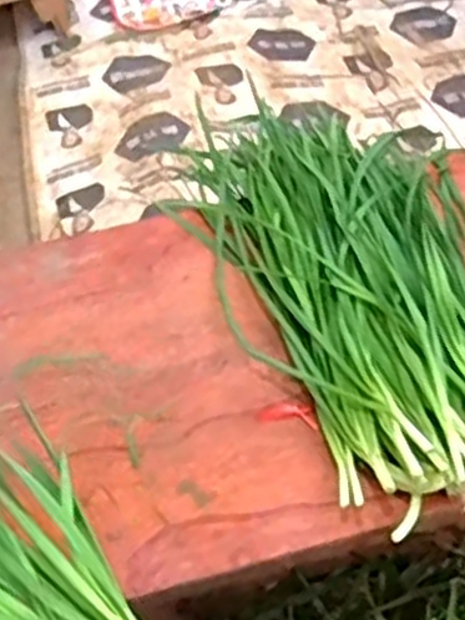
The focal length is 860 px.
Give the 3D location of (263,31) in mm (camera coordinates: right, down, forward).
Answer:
(56, -495, 1535)

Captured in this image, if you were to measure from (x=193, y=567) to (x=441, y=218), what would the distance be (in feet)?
1.309

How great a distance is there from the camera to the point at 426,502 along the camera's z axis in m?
0.640

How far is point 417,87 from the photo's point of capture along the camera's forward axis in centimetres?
144.2

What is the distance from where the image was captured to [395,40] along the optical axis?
59.44 inches

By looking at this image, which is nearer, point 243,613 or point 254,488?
point 254,488

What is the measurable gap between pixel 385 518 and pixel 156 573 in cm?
17.2

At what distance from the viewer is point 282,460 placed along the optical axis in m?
0.671

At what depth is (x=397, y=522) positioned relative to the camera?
2.077ft

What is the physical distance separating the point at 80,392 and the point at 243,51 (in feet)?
3.086

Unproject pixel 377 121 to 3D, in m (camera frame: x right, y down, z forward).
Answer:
(0.232, -0.303, 1.384)

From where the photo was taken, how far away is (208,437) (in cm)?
68.5

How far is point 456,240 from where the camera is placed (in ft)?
2.587

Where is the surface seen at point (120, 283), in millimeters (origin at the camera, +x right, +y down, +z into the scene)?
(-103, -24, 790)

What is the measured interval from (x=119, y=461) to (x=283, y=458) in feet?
0.423

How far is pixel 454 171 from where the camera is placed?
858 millimetres

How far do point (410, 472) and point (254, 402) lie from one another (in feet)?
0.471

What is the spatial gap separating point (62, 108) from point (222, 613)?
91.1cm

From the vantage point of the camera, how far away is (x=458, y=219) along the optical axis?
0.813 metres

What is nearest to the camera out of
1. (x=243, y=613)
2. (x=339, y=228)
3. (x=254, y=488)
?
(x=254, y=488)

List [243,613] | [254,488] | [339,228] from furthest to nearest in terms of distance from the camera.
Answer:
1. [243,613]
2. [339,228]
3. [254,488]

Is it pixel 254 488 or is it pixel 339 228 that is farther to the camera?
pixel 339 228
